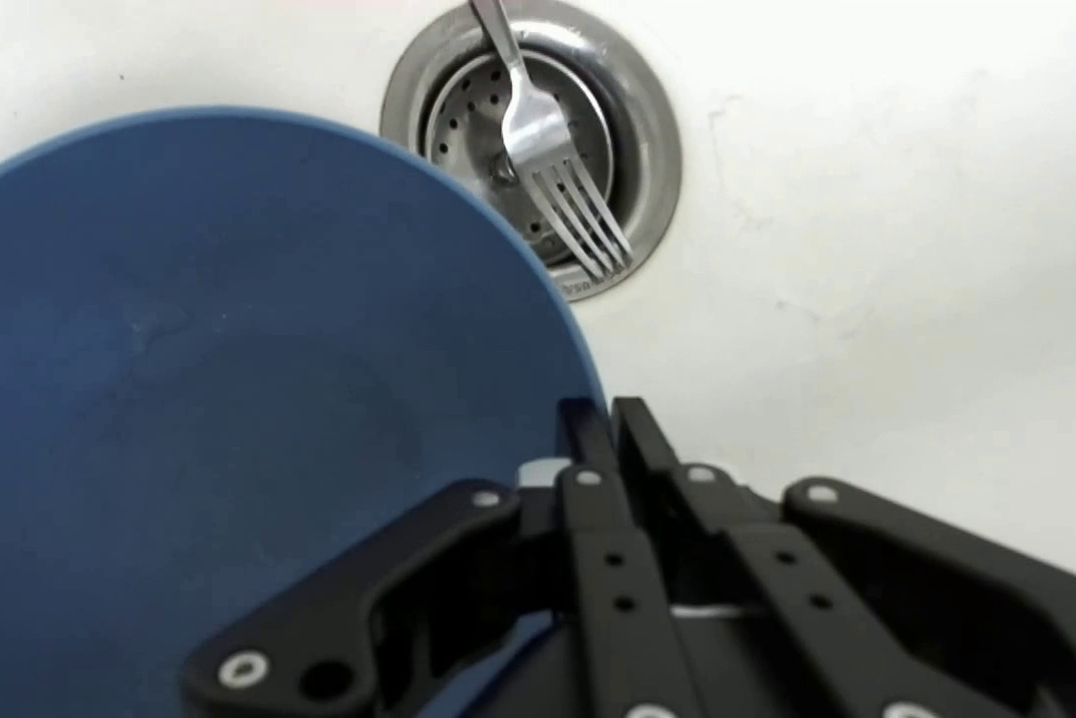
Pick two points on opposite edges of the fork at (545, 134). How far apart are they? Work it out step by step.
Physical size ≈ 2.6 cm
Opposite edges: (507, 154), (567, 124)
Size in the image = √((567 − 507)² + (154 − 124)²) = 67 px
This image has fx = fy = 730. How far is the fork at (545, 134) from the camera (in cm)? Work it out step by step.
Depth = focal length × physical size ÷ size in the image = 730 × 2.6 ÷ 67 = 28.3 cm
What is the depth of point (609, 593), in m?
0.090
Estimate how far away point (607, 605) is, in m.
0.088
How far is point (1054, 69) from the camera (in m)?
0.299
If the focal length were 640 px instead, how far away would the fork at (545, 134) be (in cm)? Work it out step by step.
Depth = focal length × physical size ÷ size in the image = 640 × 2.6 ÷ 67 = 24.8 cm
